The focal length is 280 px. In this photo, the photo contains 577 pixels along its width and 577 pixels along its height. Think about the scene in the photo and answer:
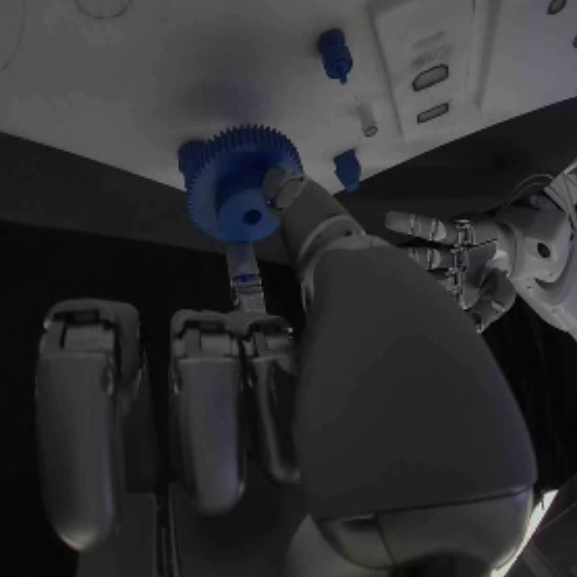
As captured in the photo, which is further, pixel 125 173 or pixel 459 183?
pixel 459 183

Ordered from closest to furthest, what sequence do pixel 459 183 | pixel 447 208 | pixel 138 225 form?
pixel 138 225
pixel 459 183
pixel 447 208

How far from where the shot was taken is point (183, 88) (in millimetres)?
126

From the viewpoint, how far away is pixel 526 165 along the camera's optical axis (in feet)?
1.03

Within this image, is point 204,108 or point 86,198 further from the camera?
point 86,198

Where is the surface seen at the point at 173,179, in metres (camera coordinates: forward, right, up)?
(0.197, -0.089, 0.066)

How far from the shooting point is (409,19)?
102 mm

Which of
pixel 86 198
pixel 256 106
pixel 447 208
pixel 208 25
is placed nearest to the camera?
pixel 208 25

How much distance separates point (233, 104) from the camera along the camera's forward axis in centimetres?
14.7

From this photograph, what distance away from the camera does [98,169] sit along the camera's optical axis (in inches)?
6.33

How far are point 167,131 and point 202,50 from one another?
0.06 meters

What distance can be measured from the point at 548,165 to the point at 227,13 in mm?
521

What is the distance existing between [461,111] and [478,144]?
9.6 cm

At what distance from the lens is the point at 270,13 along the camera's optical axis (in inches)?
3.93

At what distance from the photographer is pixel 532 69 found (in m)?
0.13

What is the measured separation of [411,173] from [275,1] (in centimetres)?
24.6

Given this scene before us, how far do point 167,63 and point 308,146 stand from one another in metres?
0.12

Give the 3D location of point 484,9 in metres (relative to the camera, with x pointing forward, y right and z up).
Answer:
(0.097, 0.104, 0.123)

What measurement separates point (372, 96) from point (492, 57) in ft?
0.28

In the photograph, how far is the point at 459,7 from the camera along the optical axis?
0.305 ft

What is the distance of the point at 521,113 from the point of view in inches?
7.36

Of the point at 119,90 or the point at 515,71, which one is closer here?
the point at 119,90

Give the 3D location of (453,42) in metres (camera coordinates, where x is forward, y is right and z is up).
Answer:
(0.114, 0.090, 0.111)
